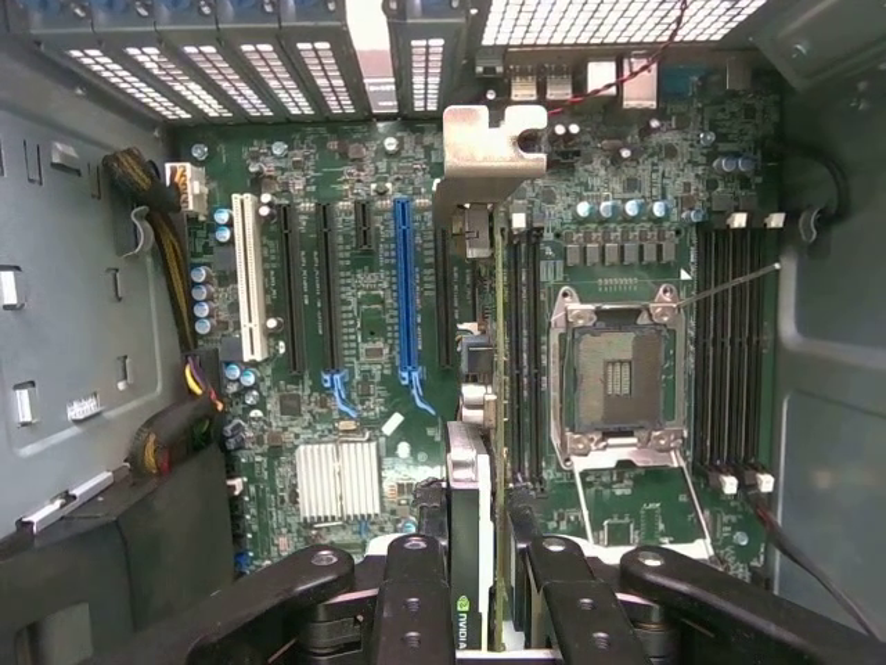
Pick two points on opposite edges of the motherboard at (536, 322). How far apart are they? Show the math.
Real size ≈ 31.2 cm
Edges: (198, 318), (770, 326)
Apparent size = √((770 - 198)² + (326 - 318)²) = 572 px
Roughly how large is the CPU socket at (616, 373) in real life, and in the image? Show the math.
Real size ≈ 8.7 cm
Edges: (616, 304), (616, 464)
Apparent size = 464 - 304 = 160 px
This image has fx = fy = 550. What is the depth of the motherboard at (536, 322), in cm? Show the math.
Depth = focal length · real size / apparent size = 550 · 31.2 / 572 = 30.0 cm
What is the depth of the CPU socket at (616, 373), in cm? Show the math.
Depth = focal length · real size / apparent size = 550 · 8.7 / 160 = 29.9 cm
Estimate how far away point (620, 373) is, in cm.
30.0
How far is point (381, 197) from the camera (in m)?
0.288
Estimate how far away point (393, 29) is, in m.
0.183
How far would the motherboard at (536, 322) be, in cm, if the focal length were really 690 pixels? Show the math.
Depth = focal length · real size / apparent size = 690 · 31.2 / 572 = 37.6 cm
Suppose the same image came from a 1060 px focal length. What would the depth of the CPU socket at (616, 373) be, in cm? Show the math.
Depth = focal length · real size / apparent size = 1060 · 8.7 / 160 = 57.6 cm
